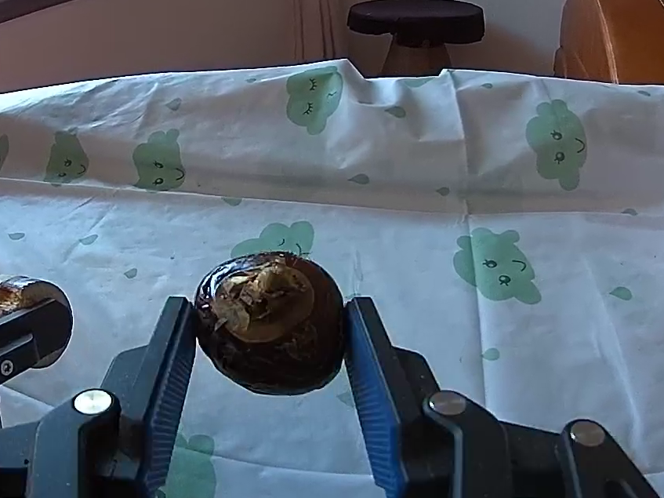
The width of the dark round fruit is 3 centimeters.
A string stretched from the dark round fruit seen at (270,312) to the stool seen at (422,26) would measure 188 centimeters.
